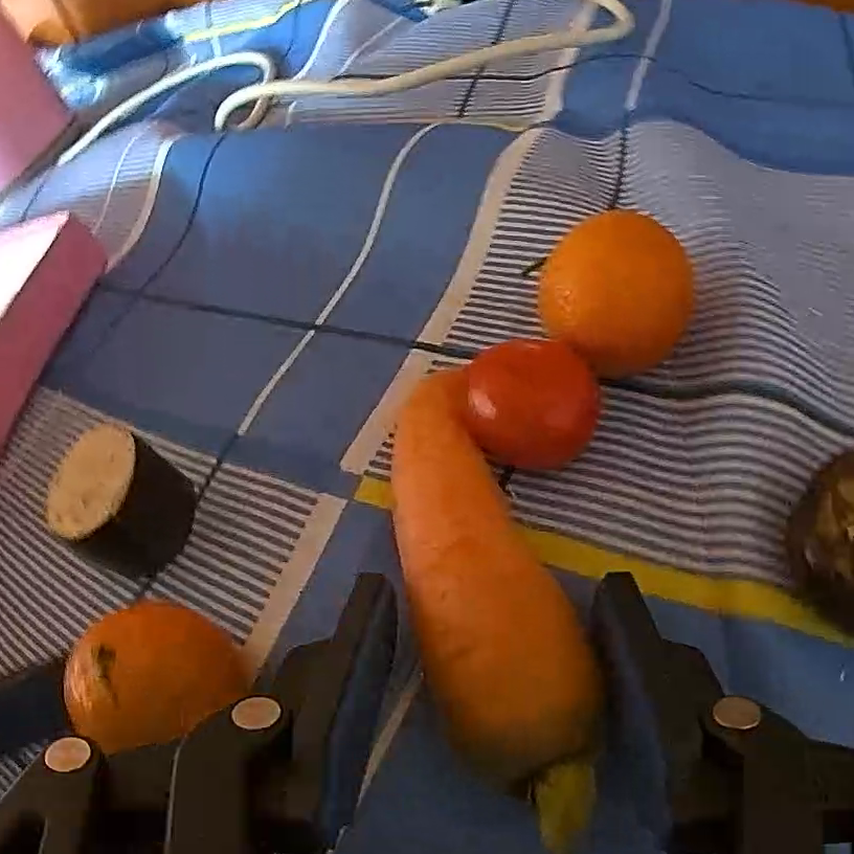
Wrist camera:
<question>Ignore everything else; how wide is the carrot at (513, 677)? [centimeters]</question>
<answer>2.6 cm</answer>
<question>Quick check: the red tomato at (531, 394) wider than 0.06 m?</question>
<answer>no</answer>
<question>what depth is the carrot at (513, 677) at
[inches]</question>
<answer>3.7 in</answer>
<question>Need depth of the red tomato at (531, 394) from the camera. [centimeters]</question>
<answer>13.7 cm</answer>
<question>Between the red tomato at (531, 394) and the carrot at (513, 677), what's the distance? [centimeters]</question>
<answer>6.3 cm</answer>
